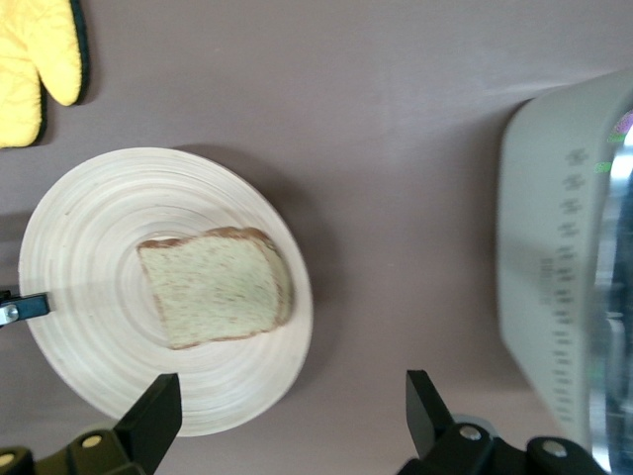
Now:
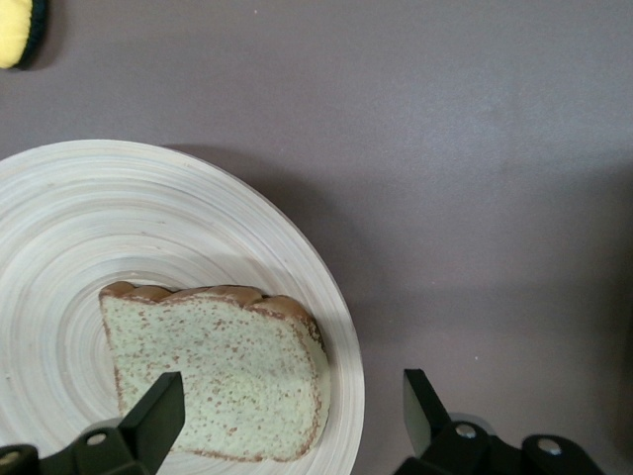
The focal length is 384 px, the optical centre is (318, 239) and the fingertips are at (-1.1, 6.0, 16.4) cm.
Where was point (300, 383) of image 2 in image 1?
[266, 277]
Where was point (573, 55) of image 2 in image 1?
[423, 53]
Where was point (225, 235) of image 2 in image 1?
[206, 196]
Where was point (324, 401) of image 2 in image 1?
[283, 286]
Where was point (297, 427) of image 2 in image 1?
[270, 306]
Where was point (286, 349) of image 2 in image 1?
[254, 257]
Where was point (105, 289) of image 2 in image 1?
[139, 244]
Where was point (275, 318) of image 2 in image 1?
[243, 239]
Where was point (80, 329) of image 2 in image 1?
[129, 276]
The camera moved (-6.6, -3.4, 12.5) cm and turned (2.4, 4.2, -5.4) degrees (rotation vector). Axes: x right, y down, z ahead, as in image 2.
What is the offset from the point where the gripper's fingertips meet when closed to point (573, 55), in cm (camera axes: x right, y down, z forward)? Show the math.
Same point in image 1: (423, 53)
Lens distortion: small
Corrected for the turn = (423, 53) rotated by (-2.4, -4.2, 5.4) degrees = (407, 85)
Parallax in x = 407 - 573 = -166 px
Pixels from centre = 407 - 318 = 89 px
Depth = (focal length * move right - pixels from centre * move ahead) / parallax = (384 * (-6.6) - 89 * 12.5) / (-166) = (-2534.4 - 1112.5) / (-166) = -3646.9 / (-166) = 22.0 cm
Right of the camera ≈ 14.8 cm
Down from the camera ≈ -10.6 cm
Offset = (right, down, depth) - fingertips = (14.8, -10.6, 22.0) - (-1.1, 6.0, 16.4) = (15.9, -16.6, 5.6) cm
Between the fingers? no
